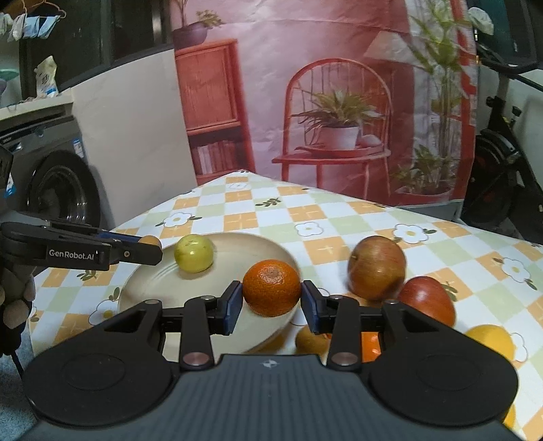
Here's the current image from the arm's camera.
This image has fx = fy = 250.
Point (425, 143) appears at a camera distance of 0.864 meters.
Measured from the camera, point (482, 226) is 0.949 meters away.
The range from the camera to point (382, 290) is 0.212 meters.
